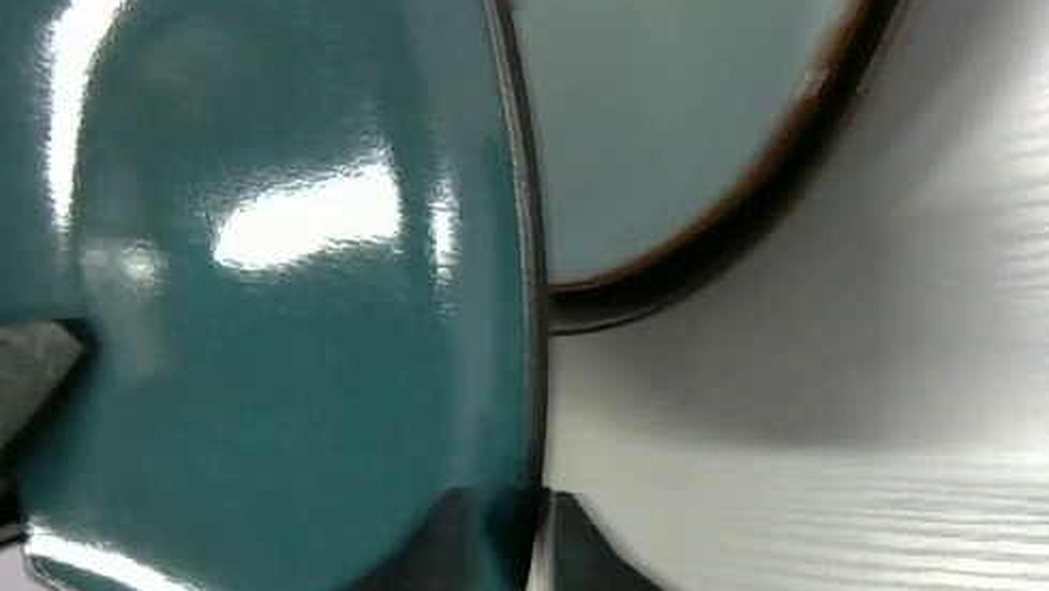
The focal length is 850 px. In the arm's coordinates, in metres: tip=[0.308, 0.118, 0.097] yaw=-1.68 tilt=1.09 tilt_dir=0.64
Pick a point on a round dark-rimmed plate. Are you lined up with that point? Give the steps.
Round dark-rimmed plate: at (707, 67)
Spot straight below the gripper: (813, 432)
Offset right in the picture ≈ -0.017 m
Offset up in the picture ≈ 0.085 m
Picture right, in the arm's axes = (cos(yaw), sin(yaw)) = (cos(-1.68), sin(-1.68)) = (-0.109, -0.994)
Picture up, in the arm's axes = (-sin(yaw), cos(yaw)) = (0.994, -0.109)
Move = offset right * picture right + offset up * picture up = -0.017 * (-0.109, -0.994) + 0.085 * (0.994, -0.109) = (0.086, 0.008) m
Target = tip + move = (0.308, 0.118) + (0.086, 0.008) = (0.394, 0.126) m
Length of the move = sqrt(0.086^2 + 0.008^2) = 0.086 m
Lined up (within 0.02 m)? 0.086 >= 0.02, so no
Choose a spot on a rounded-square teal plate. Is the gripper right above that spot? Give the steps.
Rounded-square teal plate: at (236, 238)
Spot straight below the gripper: (813, 432)
Offset right in the picture ≈ -0.070 m
Offset up in the picture ≈ 0.047 m
Picture right, in the arm's axes = (cos(yaw), sin(yaw)) = (cos(-1.68), sin(-1.68)) = (-0.109, -0.994)
Picture up, in the arm's axes = (-sin(yaw), cos(yaw)) = (0.994, -0.109)
Move = offset right * picture right + offset up * picture up = -0.070 * (-0.109, -0.994) + 0.047 * (0.994, -0.109) = (0.054, 0.064) m
Target = tip + move = (0.308, 0.118) + (0.054, 0.064) = (0.362, 0.182) m
Length of the move = sqrt(0.054^2 + 0.064^2) = 0.084 m
Lined up (within 0.02 m)? 0.084 >= 0.02, so no
